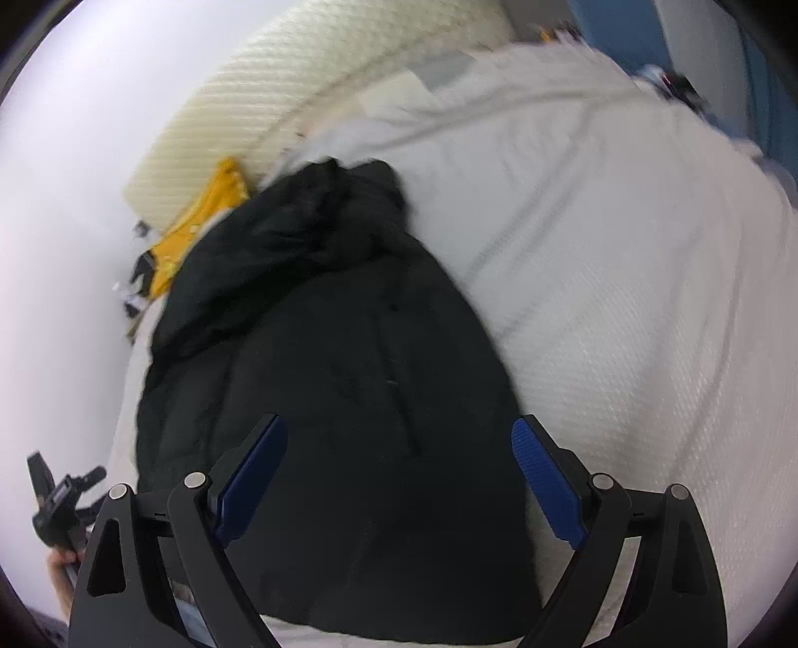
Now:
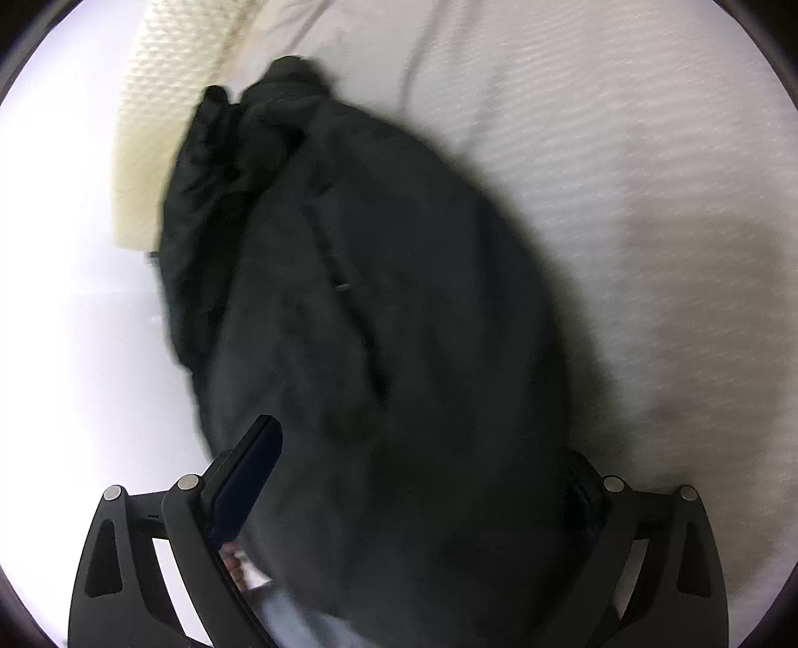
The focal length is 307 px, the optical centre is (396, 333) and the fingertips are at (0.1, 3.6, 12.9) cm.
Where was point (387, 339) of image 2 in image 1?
[423, 425]
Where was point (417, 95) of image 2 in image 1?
[479, 281]
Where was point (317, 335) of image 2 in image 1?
[366, 405]
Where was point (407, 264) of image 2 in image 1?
[450, 390]
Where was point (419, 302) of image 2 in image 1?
[453, 413]
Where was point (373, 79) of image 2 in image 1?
[450, 241]
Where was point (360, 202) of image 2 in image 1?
[427, 337]
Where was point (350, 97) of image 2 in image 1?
[424, 240]
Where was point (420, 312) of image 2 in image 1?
[452, 418]
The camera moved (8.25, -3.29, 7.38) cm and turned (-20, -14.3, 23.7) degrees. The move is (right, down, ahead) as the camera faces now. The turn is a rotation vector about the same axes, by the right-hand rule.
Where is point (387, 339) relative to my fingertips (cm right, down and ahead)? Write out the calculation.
Same point in image 1: (423, 425)
Lens distortion: small
Without the rotation = (423, 425) rotated by (20, 14.3, -23.7) degrees = (514, 285)
Parallax in x = 514 - 387 = 127 px
Pixels from centre = 514 - 396 = 118 px
Depth = (focal length * move right - pixels from centre * move ahead) / parallax = (307 * 8.25 - 118 * 7.38) / 127 = (2532.75 - 870.84) / 127 = 1661.91 / 127 = 13.1 cm
Right of the camera = (x - centre x) * depth / focal length = (387 - 396) * 13.1 / 307 = -0.4 cm
Down from the camera = (y - centre y) * depth / focal length = (339 - 333) * 13.1 / 307 = 0.3 cm
From the fingertips = (right, down, depth) - fingertips = (-0.4, 0.3, 13.1) - (0.1, 3.6, 12.9) = (-0.5, -3.3, 0.2) cm
Would the fingertips close on that exact spot? no
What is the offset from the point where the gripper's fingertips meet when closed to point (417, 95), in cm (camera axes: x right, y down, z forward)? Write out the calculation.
Same point in image 1: (479, 281)
Lens distortion: large, but it has little effect on this depth
Without the rotation = (479, 281) rotated by (20, 14.3, -23.7) degrees = (526, 90)
Parallax in x = 526 - 417 = 109 px
Pixels from centre = 526 - 396 = 130 px
Depth = (focal length * move right - pixels from centre * move ahead) / parallax = (307 * 8.25 - 130 * 7.38) / 109 = (2532.75 - 959.4) / 109 = 1573.35 / 109 = 14.4 cm
Right of the camera: about 1.3 cm
Down from the camera: about -14.4 cm
From the fingertips = (right, down, depth) - fingertips = (1.3, -14.4, 14.4) - (0.1, 3.6, 12.9) = (1.2, -18.0, 1.5) cm
Would the fingertips close on that exact spot? no
